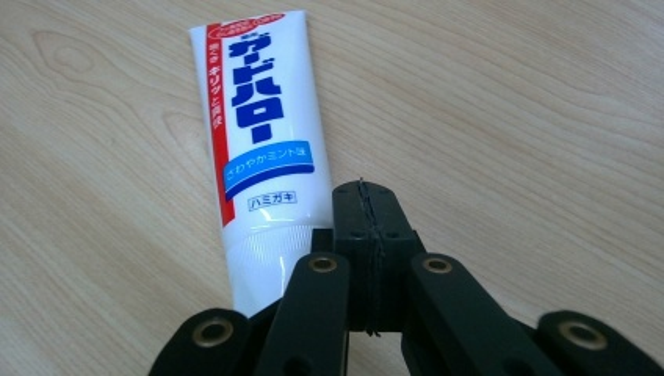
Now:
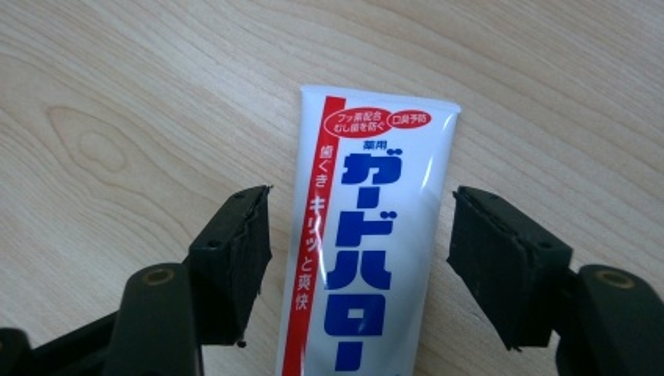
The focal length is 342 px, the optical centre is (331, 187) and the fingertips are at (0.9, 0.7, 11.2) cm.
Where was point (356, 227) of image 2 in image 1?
[247, 73]
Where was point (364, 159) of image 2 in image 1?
[243, 43]
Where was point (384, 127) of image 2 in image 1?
[253, 26]
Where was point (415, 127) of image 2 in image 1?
[275, 21]
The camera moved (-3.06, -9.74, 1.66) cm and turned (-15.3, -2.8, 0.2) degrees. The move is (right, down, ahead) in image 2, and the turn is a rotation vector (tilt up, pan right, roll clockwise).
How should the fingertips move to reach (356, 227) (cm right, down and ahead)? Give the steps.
Same point in image 1: (247, 73)
Lens distortion: small
With the camera's turn undone = (247, 73) rotated by (15.3, 2.8, -0.2) degrees = (254, -39)
Shift in y = -39 - 227 = -266 px
Pixels from centre = -39 - 187 = -226 px
Depth = (focal length * move down - pixels from centre * move ahead) / shift = (342 * (-9.74) - (-226) * 1.66) / (-266) = (-3331.08 - (-375.16)) / (-266) = -2955.92 / (-266) = 11.1 cm
Right of the camera = (x - centre x) * depth / focal length = (356 - 331) * 11.1 / 342 = 0.8 cm
Down from the camera = (y - centre y) * depth / focal length = (227 - 187) * 11.1 / 342 = 1.3 cm
From the fingertips = (right, down, depth) - fingertips = (0.8, 1.3, 11.1) - (0.9, 0.7, 11.2) = (-0.1, 0.6, -0.1) cm
Between the fingers? yes
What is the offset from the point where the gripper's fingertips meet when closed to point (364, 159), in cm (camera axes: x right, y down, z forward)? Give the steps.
Same point in image 1: (243, 43)
Lens distortion: small
With the camera's turn undone = (243, 43) rotated by (15.3, 2.8, -0.2) degrees = (247, -78)
Shift in y = -78 - 159 = -237 px
Pixels from centre = -78 - 187 = -265 px
Depth = (focal length * move down - pixels from centre * move ahead) / shift = (342 * (-9.74) - (-265) * 1.66) / (-237) = (-3331.08 - (-439.9)) / (-237) = -2891.18 / (-237) = 12.2 cm
Right of the camera = (x - centre x) * depth / focal length = (364 - 331) * 12.2 / 342 = 1.2 cm
Down from the camera = (y - centre y) * depth / focal length = (159 - 187) * 12.2 / 342 = -1.0 cm
From the fingertips = (right, down, depth) - fingertips = (1.2, -1.0, 12.2) - (0.9, 0.7, 11.2) = (0.3, -1.7, 1.0) cm
Between the fingers? maybe
